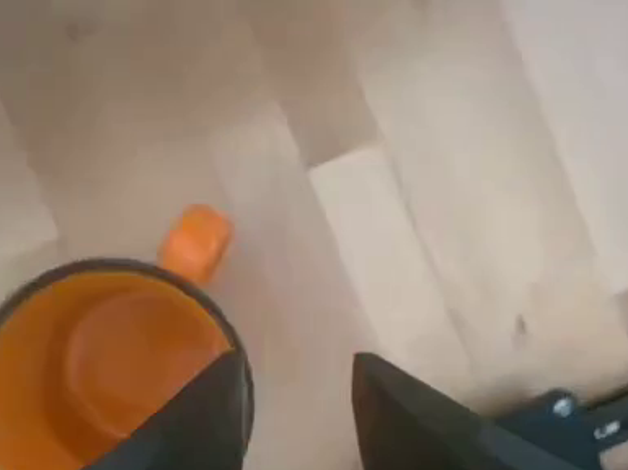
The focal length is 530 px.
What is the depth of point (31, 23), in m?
0.29
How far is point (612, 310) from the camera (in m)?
0.30
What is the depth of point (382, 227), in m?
0.30
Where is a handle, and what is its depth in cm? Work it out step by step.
Position in the image: (198, 240)
Endpoints: (170, 229), (223, 255)
Span in the image = sqrt((223 - 170)**2 + (255 - 229)**2) = 59 px
Physical span ~ 2.5 cm
Distance = focal length * physical span / span in the image = 530 * 2.5 / 59 = 22.5 cm
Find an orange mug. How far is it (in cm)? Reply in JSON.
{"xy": [90, 387], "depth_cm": 29.6}
